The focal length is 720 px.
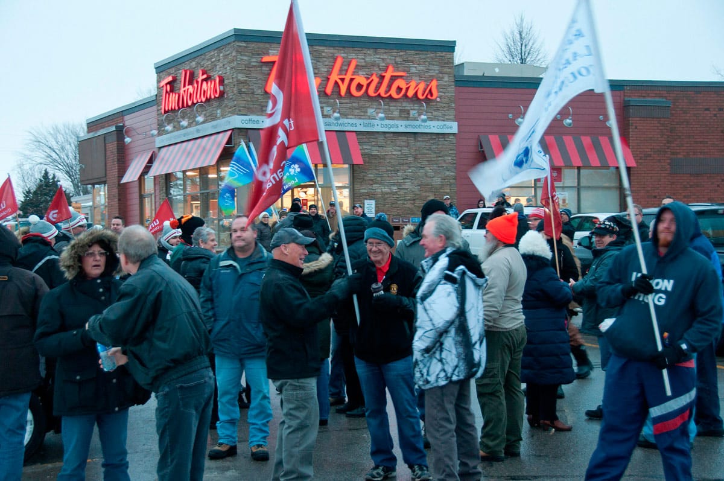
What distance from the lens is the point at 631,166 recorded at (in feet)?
81.5

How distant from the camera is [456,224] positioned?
198 inches

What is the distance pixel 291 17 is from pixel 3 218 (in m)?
8.92

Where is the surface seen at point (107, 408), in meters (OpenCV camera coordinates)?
(-1.58, 1.04, 4.45)

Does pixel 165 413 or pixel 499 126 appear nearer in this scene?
pixel 165 413

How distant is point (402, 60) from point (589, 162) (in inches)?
282

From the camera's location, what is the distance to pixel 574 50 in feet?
16.5

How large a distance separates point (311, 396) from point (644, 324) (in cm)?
221

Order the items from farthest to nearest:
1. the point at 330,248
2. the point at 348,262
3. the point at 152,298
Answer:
the point at 330,248, the point at 348,262, the point at 152,298

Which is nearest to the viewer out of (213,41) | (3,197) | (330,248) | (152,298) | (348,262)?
(152,298)

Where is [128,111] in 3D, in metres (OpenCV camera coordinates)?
(-9.52, -5.24, 29.36)

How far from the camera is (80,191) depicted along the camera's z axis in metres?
78.1

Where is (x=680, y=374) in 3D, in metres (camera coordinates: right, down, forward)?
(1.93, 0.81, 4.36)

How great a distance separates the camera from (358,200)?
2278 cm

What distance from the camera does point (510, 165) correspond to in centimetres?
568

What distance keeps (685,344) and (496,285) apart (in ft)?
5.53

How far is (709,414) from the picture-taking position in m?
6.34

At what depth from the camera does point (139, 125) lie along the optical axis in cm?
2855

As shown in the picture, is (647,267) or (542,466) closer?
(647,267)

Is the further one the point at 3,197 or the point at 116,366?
the point at 3,197

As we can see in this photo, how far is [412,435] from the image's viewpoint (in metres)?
5.42

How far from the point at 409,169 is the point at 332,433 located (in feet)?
55.9

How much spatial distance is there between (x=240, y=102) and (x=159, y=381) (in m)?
18.5
